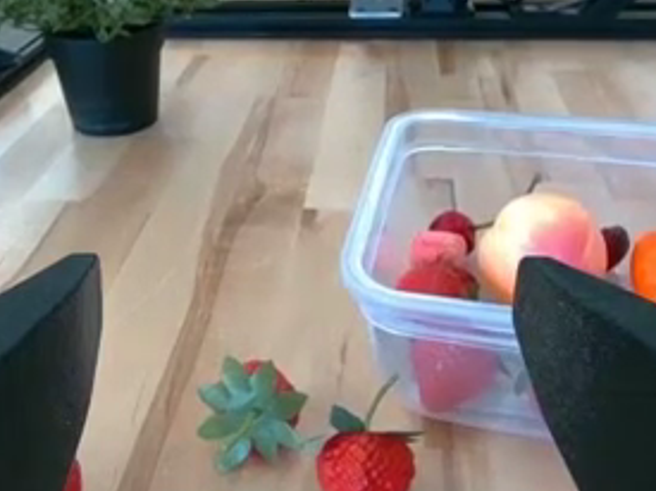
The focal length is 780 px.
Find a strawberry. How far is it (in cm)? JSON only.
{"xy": [363, 456], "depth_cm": 25.7}
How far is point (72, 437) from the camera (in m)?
0.09
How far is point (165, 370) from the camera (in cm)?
33.8
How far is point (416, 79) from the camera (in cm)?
59.8
